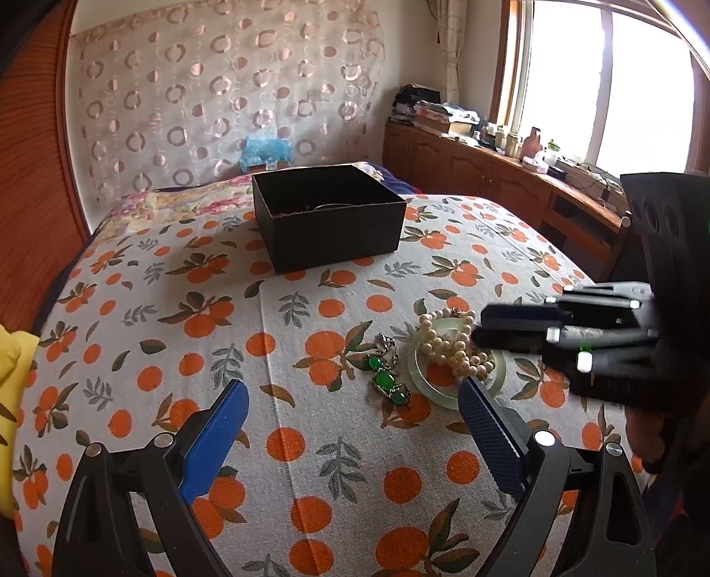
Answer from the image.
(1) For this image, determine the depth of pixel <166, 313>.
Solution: 0.20 m or so.
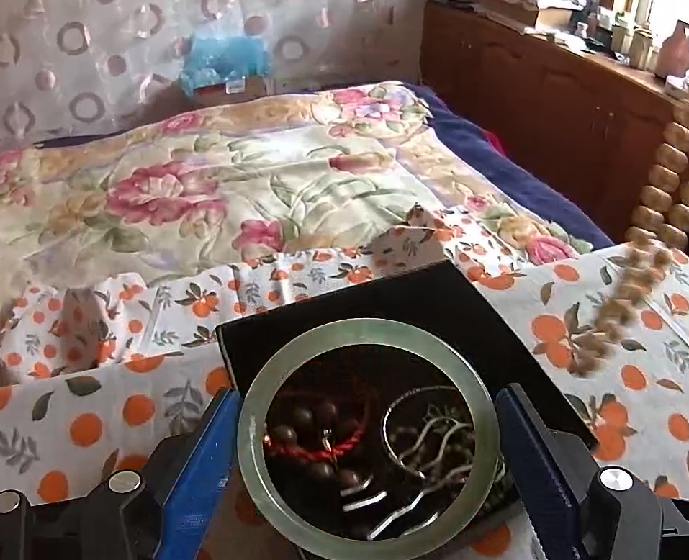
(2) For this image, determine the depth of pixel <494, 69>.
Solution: 1.59 m or so.
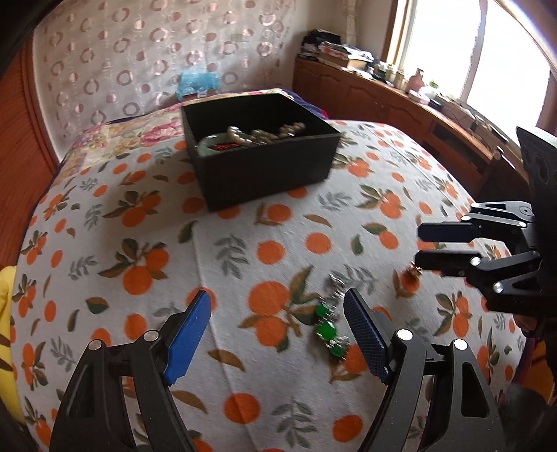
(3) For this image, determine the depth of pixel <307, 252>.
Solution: 0.16 m or so.
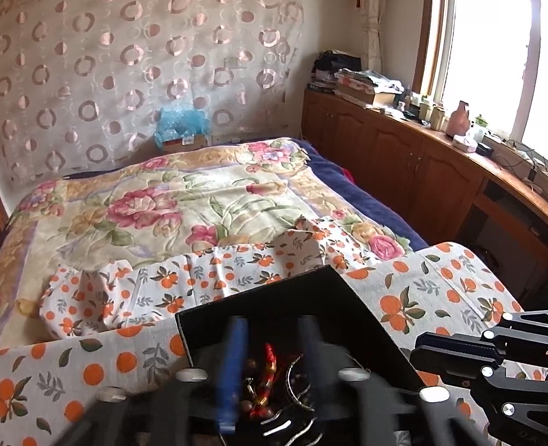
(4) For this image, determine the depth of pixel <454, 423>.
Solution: 0.04 m or so.
